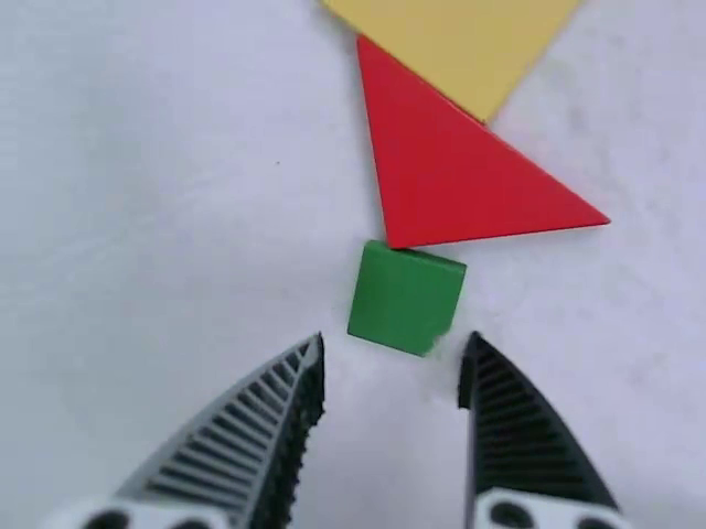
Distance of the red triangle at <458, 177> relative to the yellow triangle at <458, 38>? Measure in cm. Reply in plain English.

Estimated: 3.9 centimetres.

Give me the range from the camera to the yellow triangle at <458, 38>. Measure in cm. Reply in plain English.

14.0 centimetres or so.

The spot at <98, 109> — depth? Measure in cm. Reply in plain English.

That's 18.5 centimetres.

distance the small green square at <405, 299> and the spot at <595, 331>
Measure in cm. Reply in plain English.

My estimate is 6.2 centimetres.

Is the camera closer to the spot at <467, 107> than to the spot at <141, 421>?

Yep.

